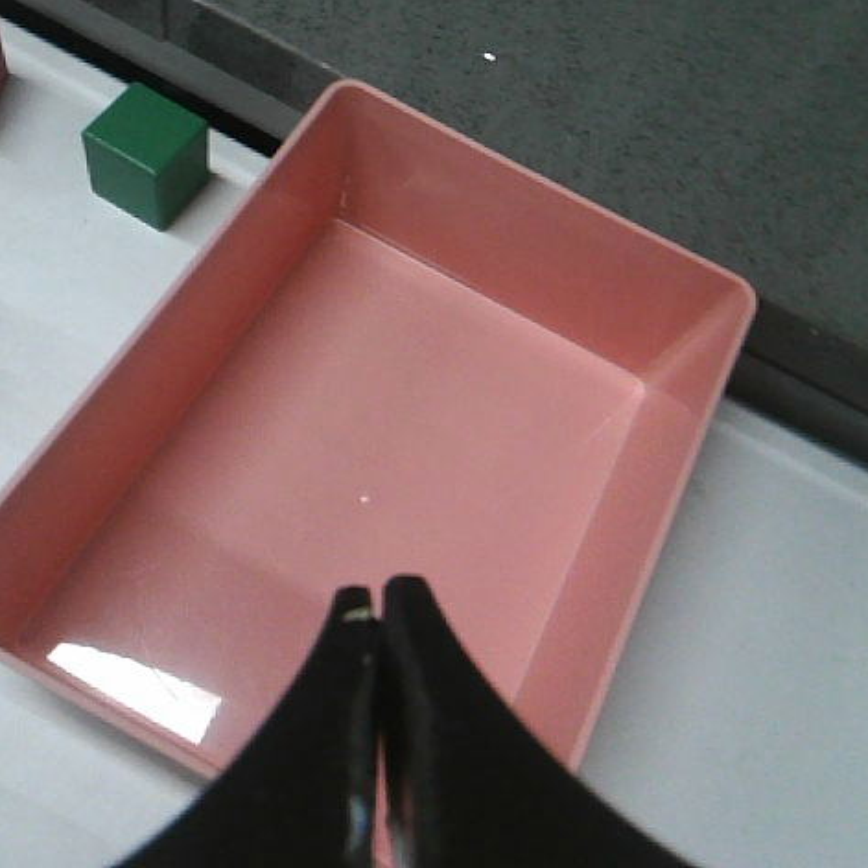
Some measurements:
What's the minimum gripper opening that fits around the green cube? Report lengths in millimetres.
67 mm
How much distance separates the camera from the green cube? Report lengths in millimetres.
478 mm
